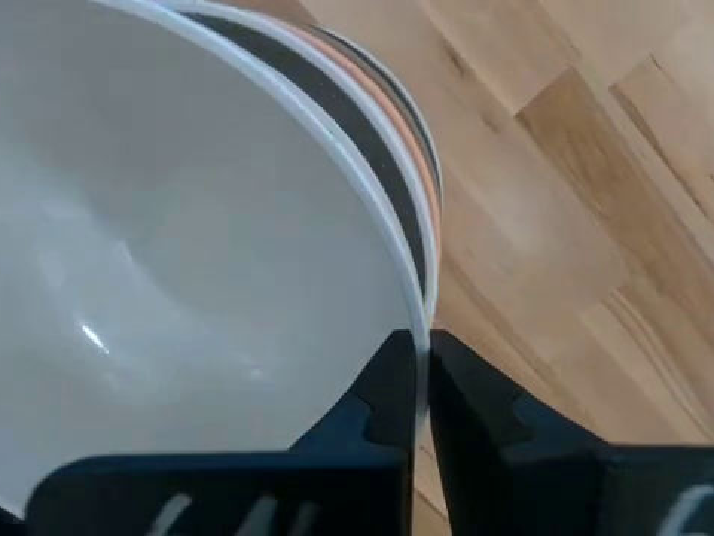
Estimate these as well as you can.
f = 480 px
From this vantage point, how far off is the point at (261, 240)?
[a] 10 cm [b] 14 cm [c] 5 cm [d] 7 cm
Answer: b
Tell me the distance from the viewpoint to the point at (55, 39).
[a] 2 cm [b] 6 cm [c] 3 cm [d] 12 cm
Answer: d
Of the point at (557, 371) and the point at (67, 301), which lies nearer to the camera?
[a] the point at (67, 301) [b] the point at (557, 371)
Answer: a
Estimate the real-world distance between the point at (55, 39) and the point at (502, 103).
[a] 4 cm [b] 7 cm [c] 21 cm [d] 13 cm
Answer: c
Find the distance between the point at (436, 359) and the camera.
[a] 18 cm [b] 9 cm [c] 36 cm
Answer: b
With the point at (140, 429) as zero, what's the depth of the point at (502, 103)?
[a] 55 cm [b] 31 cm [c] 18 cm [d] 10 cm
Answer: d
